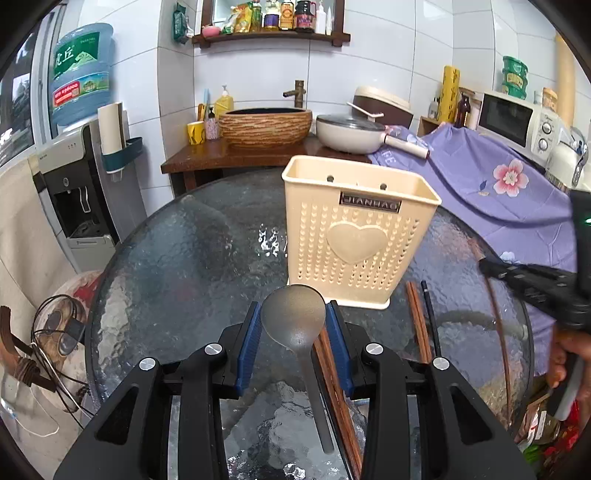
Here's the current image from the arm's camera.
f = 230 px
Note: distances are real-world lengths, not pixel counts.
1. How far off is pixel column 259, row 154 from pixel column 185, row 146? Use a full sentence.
The direct distance between pixel column 185, row 146 and pixel column 259, row 154 works out to 43.1 centimetres.
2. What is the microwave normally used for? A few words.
Heating food
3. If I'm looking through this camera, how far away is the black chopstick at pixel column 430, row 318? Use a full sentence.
The distance between the camera and the black chopstick at pixel column 430, row 318 comes out to 25.4 centimetres.
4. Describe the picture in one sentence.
A gripper with blue pads reaches over a round glass table with a cream basket and chopsticks on it, in a white-tiled kitchen with a microwave and a water dispenser.
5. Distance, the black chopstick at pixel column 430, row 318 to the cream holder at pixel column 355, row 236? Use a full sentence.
The 3D distance between the black chopstick at pixel column 430, row 318 and the cream holder at pixel column 355, row 236 comes to 17.1 centimetres.
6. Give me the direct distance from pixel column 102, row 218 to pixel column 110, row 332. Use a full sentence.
The vector from pixel column 102, row 218 to pixel column 110, row 332 has a length of 61.5 centimetres.
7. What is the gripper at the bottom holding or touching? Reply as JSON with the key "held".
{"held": "metal spoon"}
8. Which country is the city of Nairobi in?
Nairobi is in Kenya.
